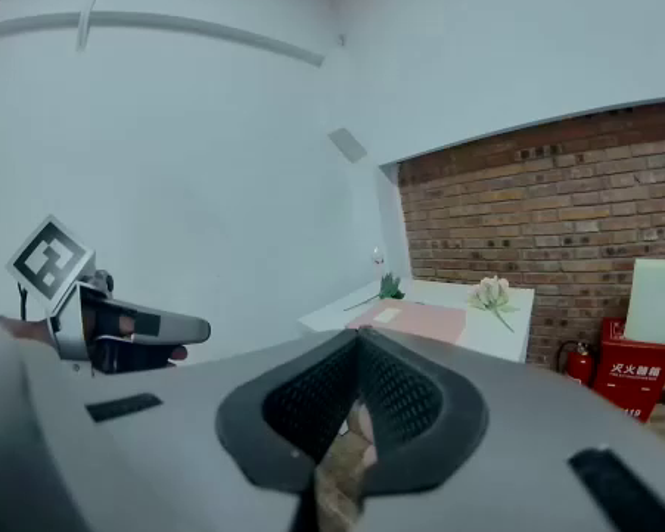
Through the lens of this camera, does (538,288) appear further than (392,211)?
No

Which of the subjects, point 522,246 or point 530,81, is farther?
point 522,246

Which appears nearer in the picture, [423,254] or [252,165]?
[252,165]

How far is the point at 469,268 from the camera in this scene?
1106 millimetres

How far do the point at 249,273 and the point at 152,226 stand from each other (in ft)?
1.398

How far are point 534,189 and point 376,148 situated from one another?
856 millimetres

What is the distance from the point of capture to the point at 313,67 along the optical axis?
3.382 ft

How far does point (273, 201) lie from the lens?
3.243 feet

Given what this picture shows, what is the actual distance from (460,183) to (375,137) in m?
0.551

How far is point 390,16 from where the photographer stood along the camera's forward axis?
75.2cm

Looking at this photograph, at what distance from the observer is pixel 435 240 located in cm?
121.8

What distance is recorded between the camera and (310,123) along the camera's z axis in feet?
3.497

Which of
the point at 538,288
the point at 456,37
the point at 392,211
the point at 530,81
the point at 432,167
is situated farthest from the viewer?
the point at 392,211

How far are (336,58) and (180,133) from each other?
99.7 centimetres

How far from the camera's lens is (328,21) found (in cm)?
96.5

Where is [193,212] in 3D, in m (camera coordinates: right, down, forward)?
(-0.546, -0.188, 0.790)

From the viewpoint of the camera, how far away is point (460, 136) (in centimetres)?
79.0

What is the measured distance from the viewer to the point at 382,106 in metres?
1.015

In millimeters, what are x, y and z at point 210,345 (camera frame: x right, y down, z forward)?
(-494, 335, 861)

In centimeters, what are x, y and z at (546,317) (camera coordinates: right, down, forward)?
(105.0, 31.2, 84.8)

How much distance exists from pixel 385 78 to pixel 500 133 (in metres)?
0.695

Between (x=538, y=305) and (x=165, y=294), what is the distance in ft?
5.376

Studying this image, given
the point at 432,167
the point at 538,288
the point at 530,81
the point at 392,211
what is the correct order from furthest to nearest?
the point at 392,211, the point at 432,167, the point at 538,288, the point at 530,81
